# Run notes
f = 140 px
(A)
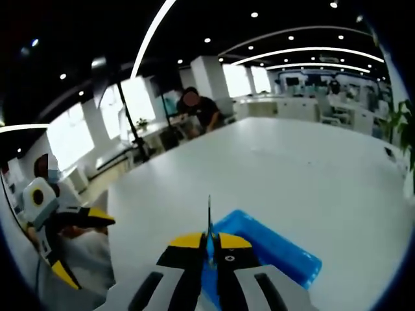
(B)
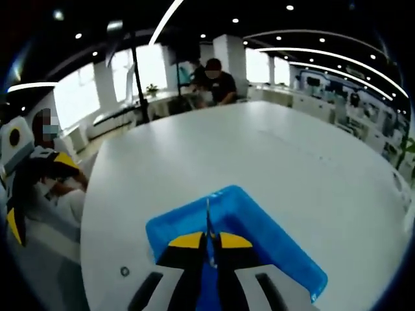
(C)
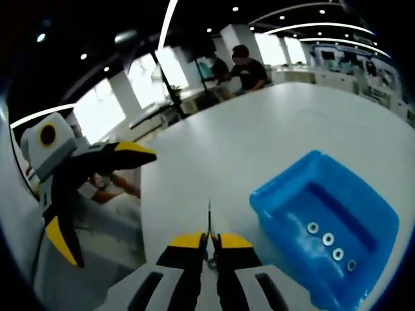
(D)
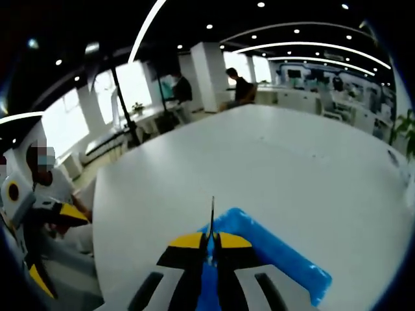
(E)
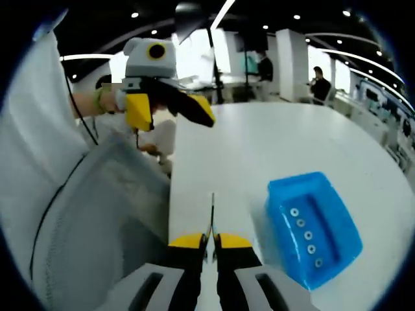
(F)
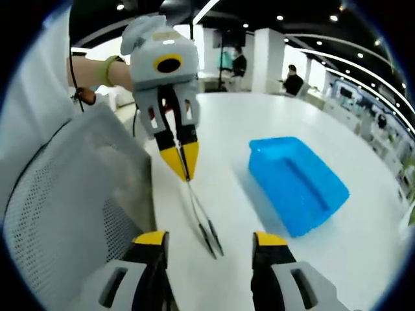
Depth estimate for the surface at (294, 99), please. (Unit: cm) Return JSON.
{"value_cm": 84.6}
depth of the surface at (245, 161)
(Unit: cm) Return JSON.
{"value_cm": 26.5}
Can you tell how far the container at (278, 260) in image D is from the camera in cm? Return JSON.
{"value_cm": 12.8}
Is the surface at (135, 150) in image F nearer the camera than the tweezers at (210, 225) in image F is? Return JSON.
{"value": false}
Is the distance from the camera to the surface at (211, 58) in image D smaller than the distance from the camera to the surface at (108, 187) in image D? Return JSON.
{"value": false}
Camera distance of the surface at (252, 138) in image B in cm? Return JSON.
{"value_cm": 40.6}
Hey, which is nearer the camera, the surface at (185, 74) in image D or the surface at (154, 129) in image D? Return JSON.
{"value": "surface at (154, 129) in image D"}
